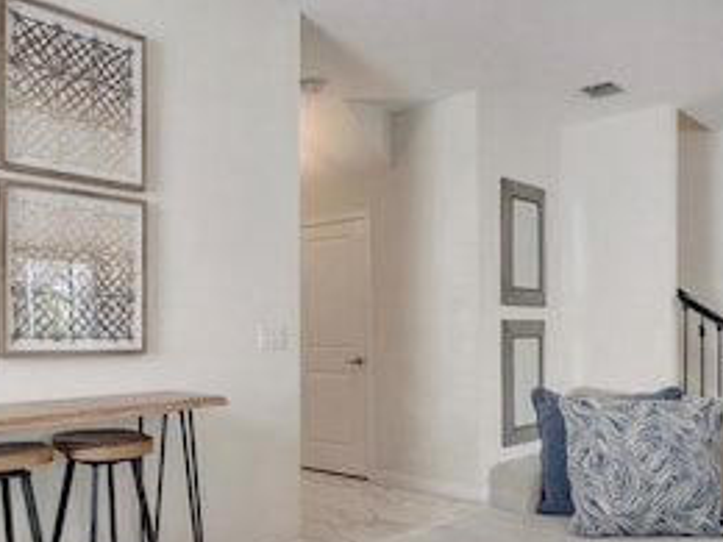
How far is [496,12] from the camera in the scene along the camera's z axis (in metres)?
3.83

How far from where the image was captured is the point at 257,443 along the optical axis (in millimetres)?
3249

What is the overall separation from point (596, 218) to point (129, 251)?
13.4 ft

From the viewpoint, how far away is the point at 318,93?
4.84 meters

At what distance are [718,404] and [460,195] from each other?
2.62 metres

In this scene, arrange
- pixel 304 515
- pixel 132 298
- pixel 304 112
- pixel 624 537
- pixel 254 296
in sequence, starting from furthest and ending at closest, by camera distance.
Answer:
pixel 304 112 > pixel 304 515 > pixel 254 296 > pixel 132 298 > pixel 624 537

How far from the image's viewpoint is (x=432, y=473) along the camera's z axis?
4.98 m

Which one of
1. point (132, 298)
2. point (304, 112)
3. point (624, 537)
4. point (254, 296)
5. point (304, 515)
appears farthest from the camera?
point (304, 112)

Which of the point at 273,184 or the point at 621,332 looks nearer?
the point at 273,184

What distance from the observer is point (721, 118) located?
602 cm

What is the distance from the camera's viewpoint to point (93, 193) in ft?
8.63

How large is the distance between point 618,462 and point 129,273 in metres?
1.79

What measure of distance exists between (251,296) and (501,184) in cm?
241

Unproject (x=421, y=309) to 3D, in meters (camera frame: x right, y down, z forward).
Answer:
(0.35, 0.28, 5.10)

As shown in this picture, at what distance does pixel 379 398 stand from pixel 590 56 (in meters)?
2.50

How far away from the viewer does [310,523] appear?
4.10 meters

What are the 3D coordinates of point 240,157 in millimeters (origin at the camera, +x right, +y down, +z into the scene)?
(-559, -499, 3266)

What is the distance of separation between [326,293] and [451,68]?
1.87m

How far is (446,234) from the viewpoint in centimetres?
501

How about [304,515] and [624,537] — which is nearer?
[624,537]

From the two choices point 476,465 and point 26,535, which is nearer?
point 26,535

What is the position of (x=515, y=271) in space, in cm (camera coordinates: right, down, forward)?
(97, 2, 523)

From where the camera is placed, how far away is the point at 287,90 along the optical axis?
353 centimetres
